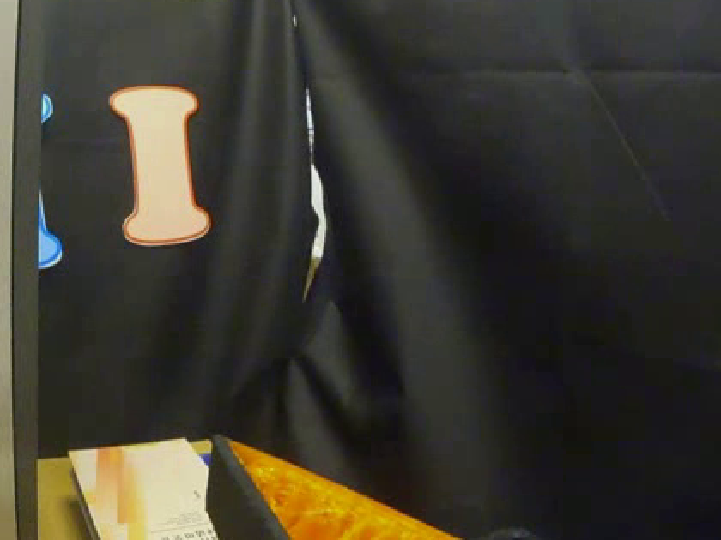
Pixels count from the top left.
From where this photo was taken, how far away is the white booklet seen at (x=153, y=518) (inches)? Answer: 21.5
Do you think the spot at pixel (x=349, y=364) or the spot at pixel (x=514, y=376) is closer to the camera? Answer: spot at pixel (x=514, y=376)
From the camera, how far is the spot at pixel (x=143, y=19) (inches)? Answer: 32.4
